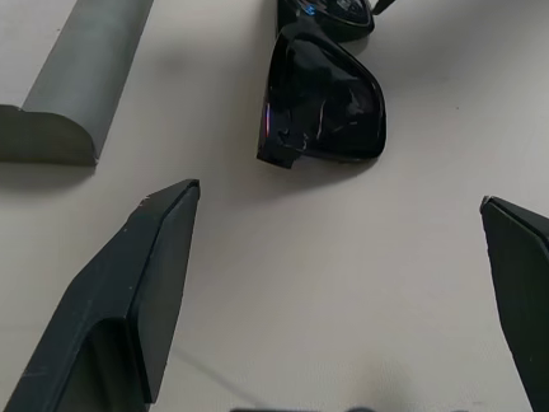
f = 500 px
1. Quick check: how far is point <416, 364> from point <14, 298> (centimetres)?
That's roughly 11.8cm.
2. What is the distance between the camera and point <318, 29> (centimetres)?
Its depth is about 21.1cm.
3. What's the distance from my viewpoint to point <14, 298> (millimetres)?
Around 150mm.
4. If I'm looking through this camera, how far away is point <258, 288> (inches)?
6.2in or so.
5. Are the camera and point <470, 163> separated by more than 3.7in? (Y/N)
Y
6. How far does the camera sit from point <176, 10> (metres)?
Looks like 0.249m.
